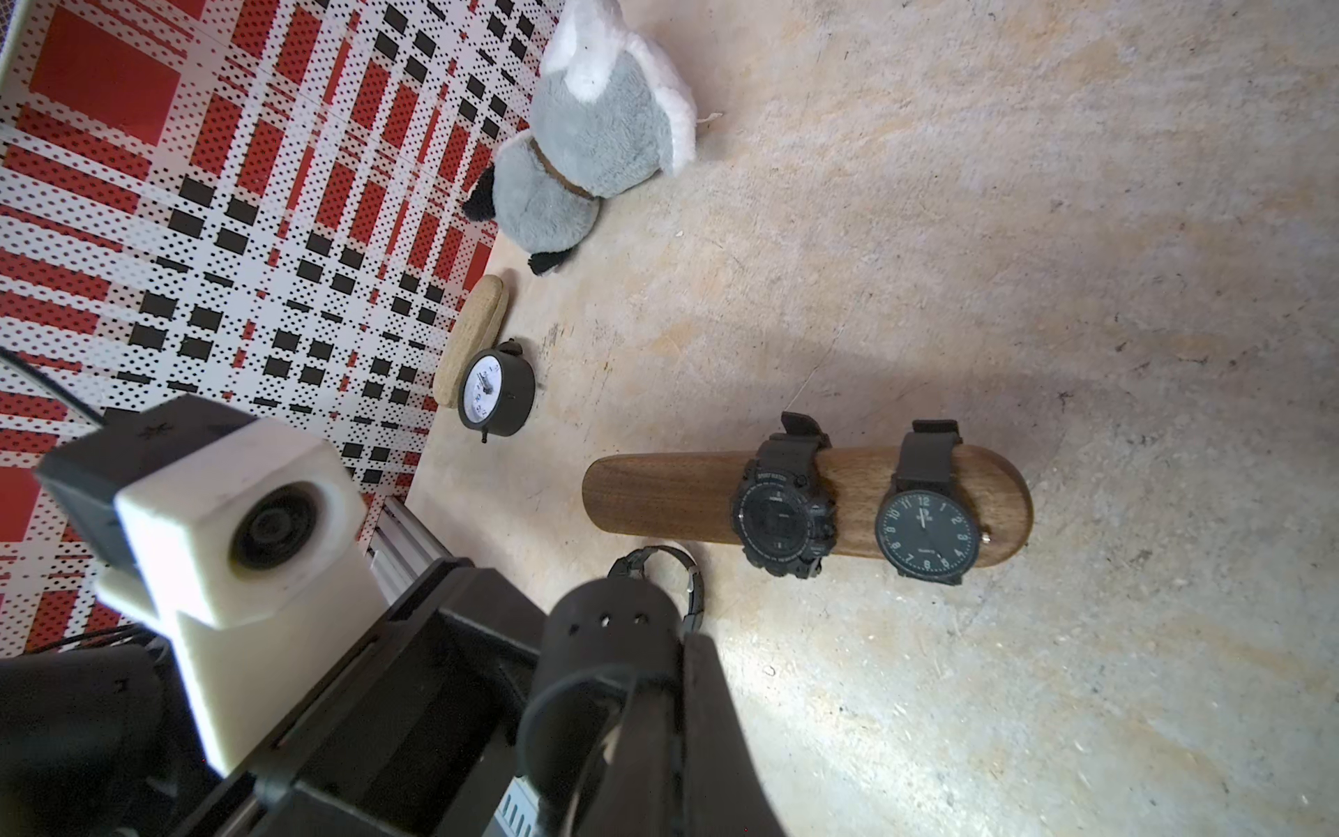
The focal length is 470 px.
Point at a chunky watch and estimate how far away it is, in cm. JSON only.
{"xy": [783, 515], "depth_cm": 23.2}
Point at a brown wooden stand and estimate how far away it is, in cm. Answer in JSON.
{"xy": [662, 495], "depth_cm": 29.3}
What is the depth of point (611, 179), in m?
0.441
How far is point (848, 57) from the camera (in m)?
0.374
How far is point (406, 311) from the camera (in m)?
0.615
